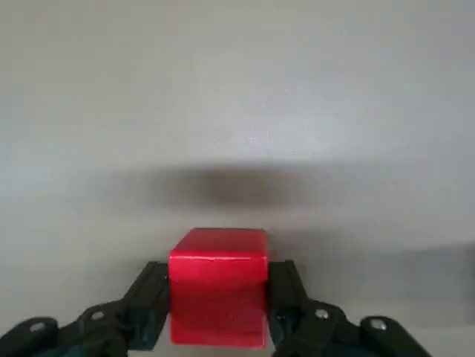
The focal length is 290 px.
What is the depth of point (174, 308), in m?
0.128
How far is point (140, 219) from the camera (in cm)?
19.6
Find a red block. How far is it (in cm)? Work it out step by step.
Position in the image: (217, 264)
Opposite edges: (171, 286), (264, 288)
Span in pixels = sqrt((264 - 171)**2 + (288 - 286)**2) = 93 px
Real span ~ 4.1 cm
Distance = focal length * real span / span in pixels = 290 * 4.1 / 93 = 12.8 cm
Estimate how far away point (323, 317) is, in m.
0.098
